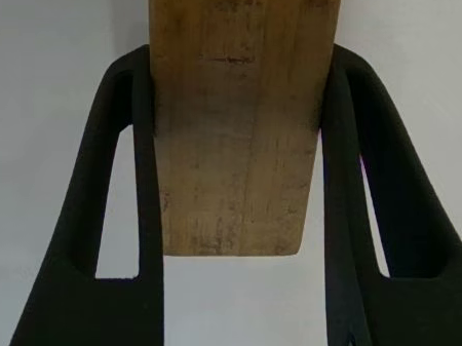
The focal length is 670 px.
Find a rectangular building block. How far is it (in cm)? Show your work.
Position in the image: (241, 118)
Edge pixels: (153, 80), (325, 80)
Span in pixels = 325 - 153 = 172 px
Actual span ~ 3.1 cm
Depth = focal length * actual span / span in pixels = 670 * 3.1 / 172 = 12.1 cm
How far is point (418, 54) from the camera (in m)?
0.164
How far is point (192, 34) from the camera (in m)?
0.114
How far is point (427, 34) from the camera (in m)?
0.161
